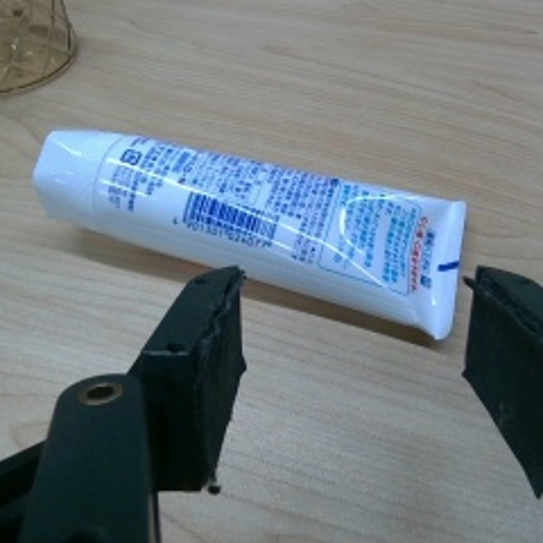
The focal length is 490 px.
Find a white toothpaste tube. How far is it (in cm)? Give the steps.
Position in the image: (351, 243)
Endpoints: (34, 185), (457, 272)
Span in pixels = sqrt((457 - 34)^2 + (272 - 185)^2) = 432 px
True span ≈ 15.4 cm
Depth = focal length * true span / span in pixels = 490 * 15.4 / 432 = 17.5 cm
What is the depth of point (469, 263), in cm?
18.6
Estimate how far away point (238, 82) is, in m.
0.257
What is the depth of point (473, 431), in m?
0.150
